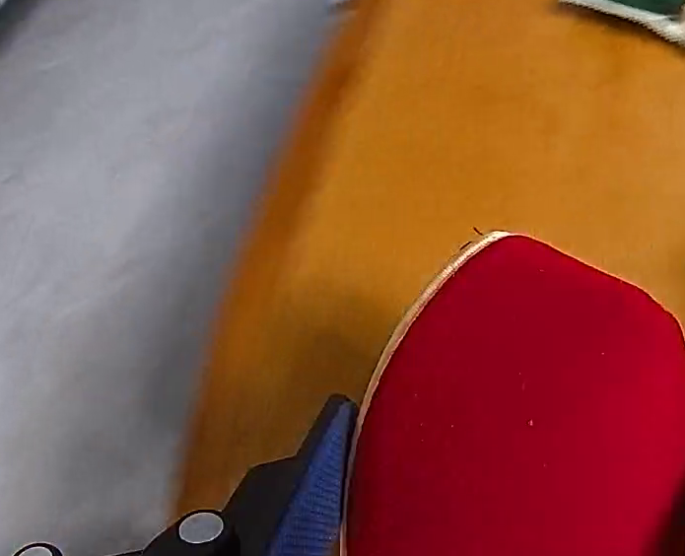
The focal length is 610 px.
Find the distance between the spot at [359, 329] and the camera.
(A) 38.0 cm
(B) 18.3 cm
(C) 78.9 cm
B
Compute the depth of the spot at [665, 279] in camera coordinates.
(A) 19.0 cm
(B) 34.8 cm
A
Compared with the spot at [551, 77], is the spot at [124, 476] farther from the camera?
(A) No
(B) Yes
B
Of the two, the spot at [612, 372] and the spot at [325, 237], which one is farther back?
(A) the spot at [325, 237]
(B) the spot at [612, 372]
A
